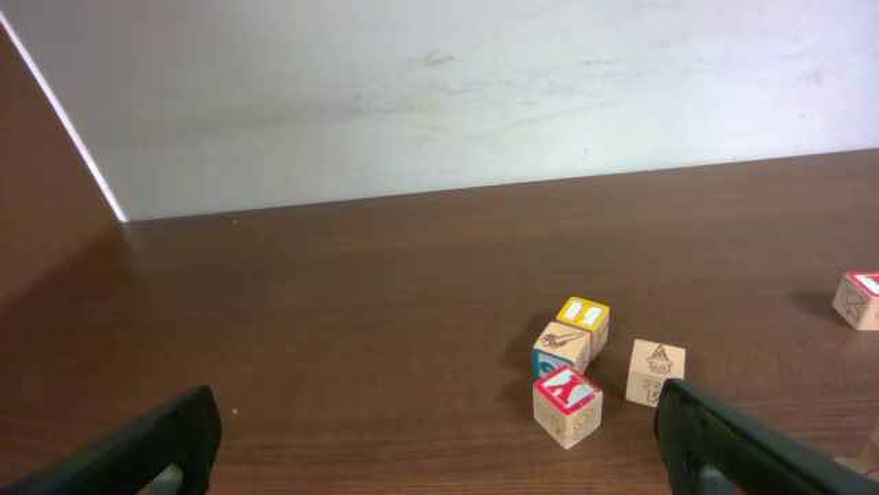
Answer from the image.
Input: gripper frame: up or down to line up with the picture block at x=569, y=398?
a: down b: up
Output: a
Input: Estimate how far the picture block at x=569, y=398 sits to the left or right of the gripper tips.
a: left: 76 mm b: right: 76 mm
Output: b
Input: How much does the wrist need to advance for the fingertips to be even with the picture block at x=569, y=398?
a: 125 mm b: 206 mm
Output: a
